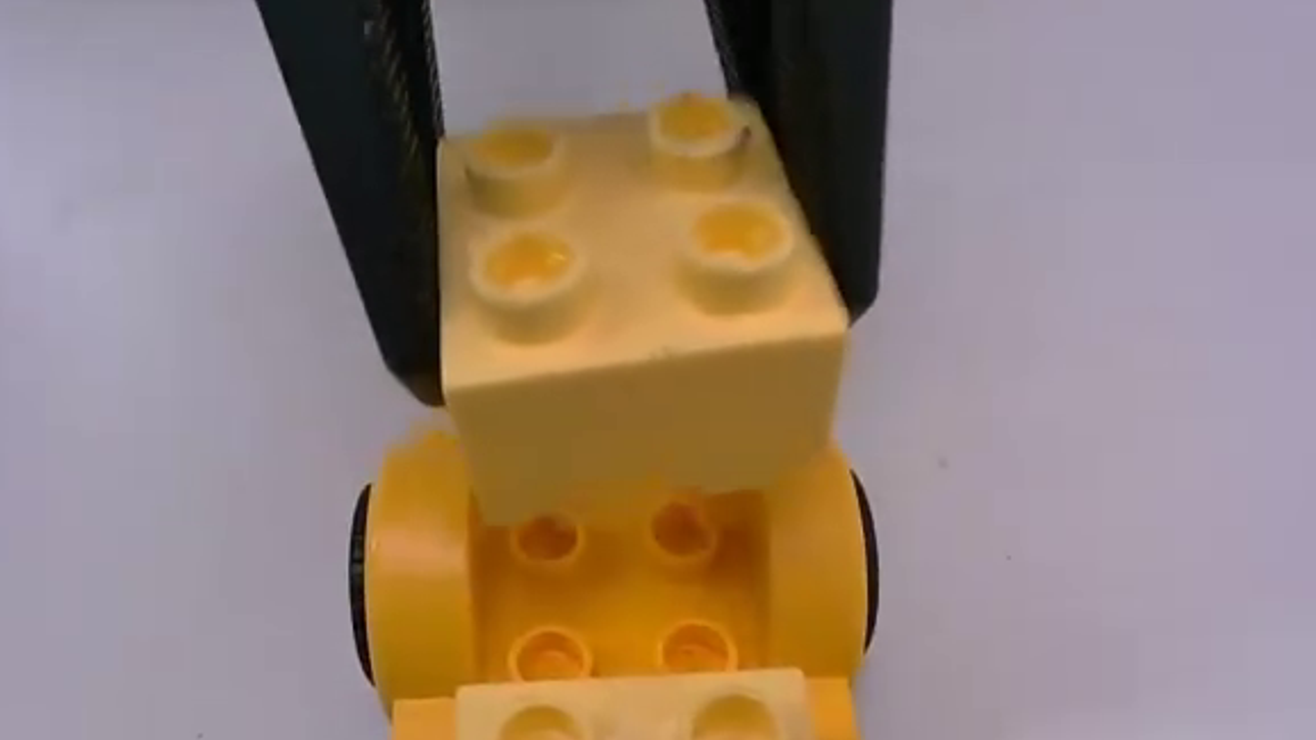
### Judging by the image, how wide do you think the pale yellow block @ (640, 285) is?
Approximately 0.032 metres.

